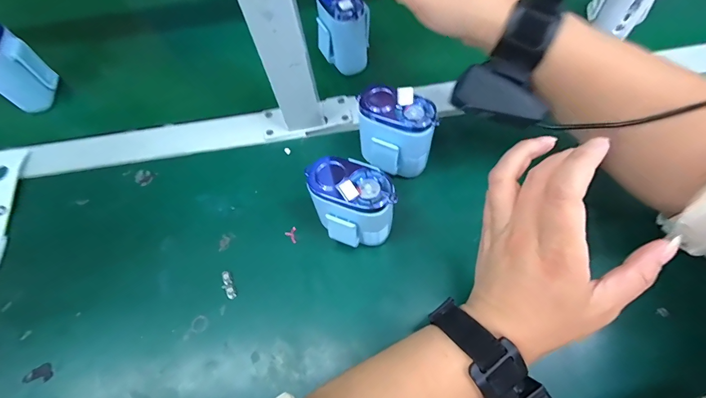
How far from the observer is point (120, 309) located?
1.052 ft

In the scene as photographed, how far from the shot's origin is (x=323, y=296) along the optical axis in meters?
0.321

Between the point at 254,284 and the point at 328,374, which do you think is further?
the point at 254,284

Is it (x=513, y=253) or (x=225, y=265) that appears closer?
(x=513, y=253)

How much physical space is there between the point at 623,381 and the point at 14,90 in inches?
26.58

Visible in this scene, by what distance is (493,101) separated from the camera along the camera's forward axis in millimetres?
270

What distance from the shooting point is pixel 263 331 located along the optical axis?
30.5 centimetres

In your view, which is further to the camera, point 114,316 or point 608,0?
point 608,0

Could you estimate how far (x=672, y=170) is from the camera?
10.17 inches

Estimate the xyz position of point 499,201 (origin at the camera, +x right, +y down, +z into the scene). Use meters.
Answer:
(0.096, 0.002, 0.230)

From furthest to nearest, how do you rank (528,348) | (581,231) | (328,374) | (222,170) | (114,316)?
(222,170) → (114,316) → (328,374) → (528,348) → (581,231)

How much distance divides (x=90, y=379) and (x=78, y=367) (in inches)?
0.61

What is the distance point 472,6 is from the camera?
0.810ft

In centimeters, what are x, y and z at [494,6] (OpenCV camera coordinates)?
(10.0, -13.6, 24.8)

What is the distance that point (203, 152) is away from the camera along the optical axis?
387 millimetres

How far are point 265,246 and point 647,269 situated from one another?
0.943ft

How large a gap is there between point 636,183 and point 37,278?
0.532m

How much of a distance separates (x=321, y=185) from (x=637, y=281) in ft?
0.687

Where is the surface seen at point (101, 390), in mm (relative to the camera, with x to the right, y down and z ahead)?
(-213, 162, 298)

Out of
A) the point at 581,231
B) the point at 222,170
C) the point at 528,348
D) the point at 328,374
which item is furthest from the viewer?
the point at 222,170

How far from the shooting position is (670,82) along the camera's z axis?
23.8 cm

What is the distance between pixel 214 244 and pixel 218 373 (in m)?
0.115

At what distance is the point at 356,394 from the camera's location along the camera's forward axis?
0.725 feet
